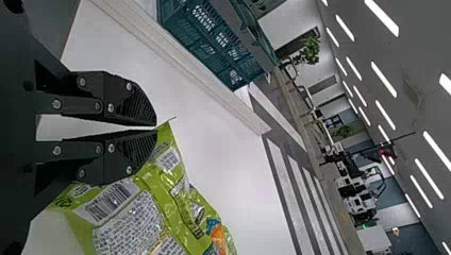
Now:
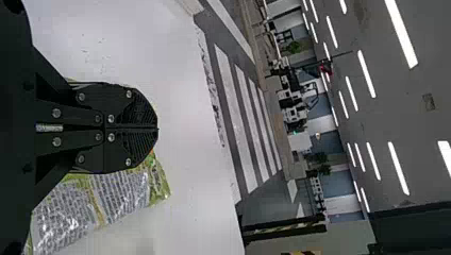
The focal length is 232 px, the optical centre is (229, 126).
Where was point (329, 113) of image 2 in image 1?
[403, 201]
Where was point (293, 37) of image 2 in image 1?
[342, 122]
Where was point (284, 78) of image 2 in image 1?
[340, 164]
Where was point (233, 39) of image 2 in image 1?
[283, 131]
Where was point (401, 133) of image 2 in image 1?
out of view
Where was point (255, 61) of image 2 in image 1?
[307, 149]
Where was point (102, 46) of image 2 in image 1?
[203, 192]
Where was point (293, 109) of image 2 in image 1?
[356, 198]
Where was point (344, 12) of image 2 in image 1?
[394, 96]
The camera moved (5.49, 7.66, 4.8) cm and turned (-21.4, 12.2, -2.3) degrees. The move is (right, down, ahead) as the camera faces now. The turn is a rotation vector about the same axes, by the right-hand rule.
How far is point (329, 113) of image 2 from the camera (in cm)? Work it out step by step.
In image 1: (403, 201)
Lens distortion: small
With the camera's turn undone = (403, 201) rotated by (21.4, -12.2, 2.3) degrees = (329, 113)
Shift in x = 329 - 329 = 0 px, too small to triangulate
Depth ≈ 1436.6 cm
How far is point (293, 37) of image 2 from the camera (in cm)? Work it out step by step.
In image 1: (342, 122)
Lens distortion: small
With the camera's turn undone = (342, 122) rotated by (21.4, -12.2, 2.3) degrees = (293, 38)
Shift in y = 38 - 37 = 1 px, too small to triangulate
Depth ≈ 1423.8 cm
